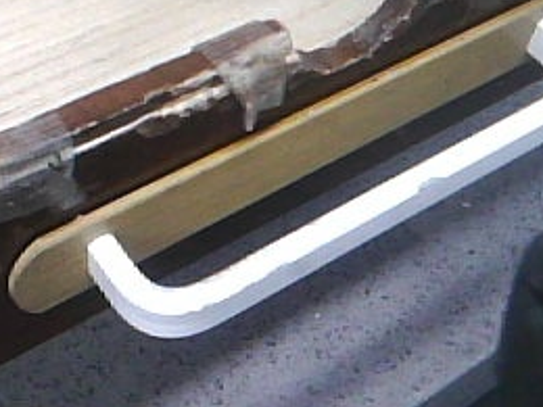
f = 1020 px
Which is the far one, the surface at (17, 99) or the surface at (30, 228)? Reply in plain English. The surface at (17, 99) is further away.
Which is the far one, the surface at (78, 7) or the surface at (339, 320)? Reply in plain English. The surface at (339, 320) is further away.
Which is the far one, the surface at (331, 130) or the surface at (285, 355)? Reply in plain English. The surface at (285, 355) is further away.
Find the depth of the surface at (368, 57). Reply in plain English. About 0.275 m from the camera.
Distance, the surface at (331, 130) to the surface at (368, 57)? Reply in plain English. Roughly 0.022 m.
